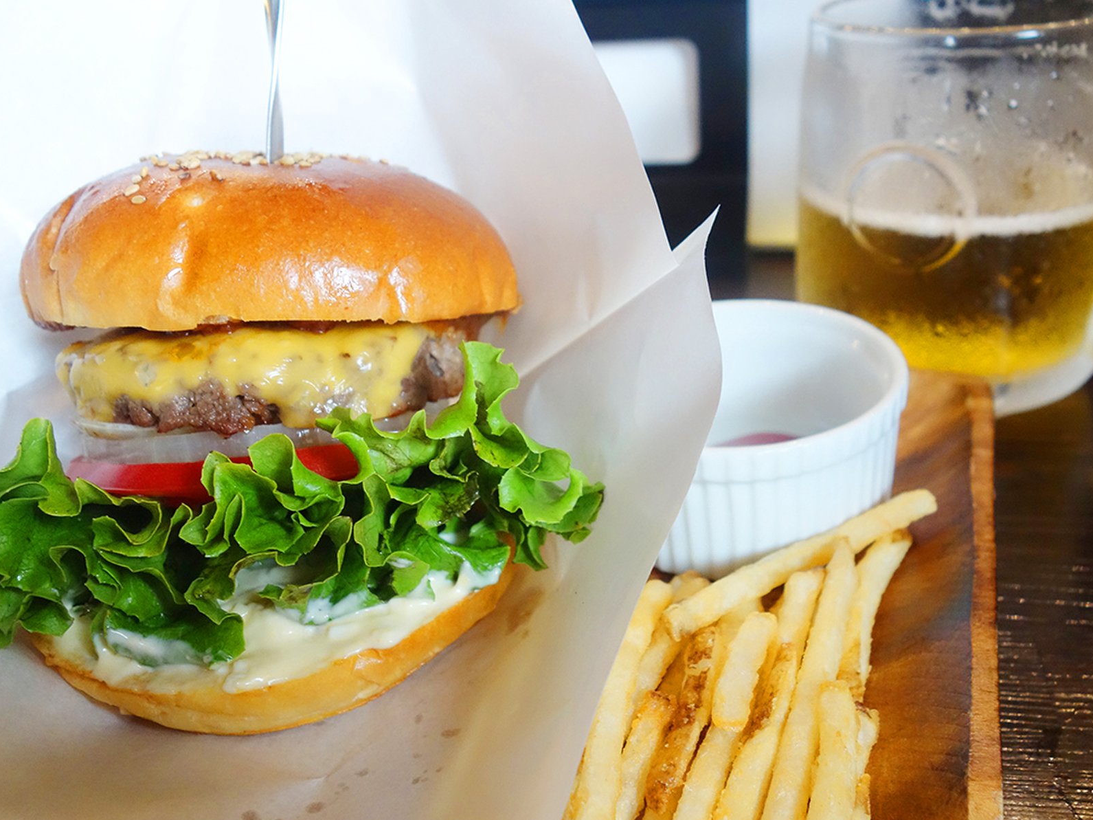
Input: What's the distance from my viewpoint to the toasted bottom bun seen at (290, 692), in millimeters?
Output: 292
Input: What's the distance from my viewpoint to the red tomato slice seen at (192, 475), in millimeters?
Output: 294
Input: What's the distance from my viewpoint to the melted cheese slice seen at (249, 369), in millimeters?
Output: 301
